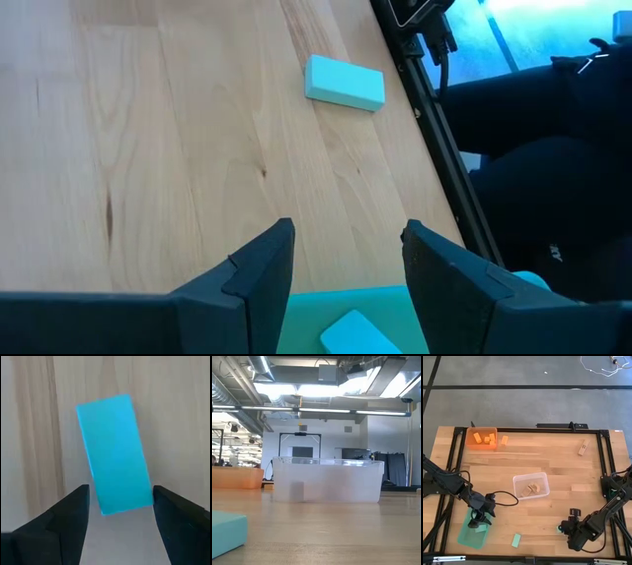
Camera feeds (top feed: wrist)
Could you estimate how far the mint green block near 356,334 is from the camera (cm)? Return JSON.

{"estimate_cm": 18.9}

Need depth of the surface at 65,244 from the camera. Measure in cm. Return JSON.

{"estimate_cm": 15.5}

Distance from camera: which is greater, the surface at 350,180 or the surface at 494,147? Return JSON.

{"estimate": "surface at 494,147"}

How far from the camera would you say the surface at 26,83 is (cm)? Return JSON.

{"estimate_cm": 17.1}

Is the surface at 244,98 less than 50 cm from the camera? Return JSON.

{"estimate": true}

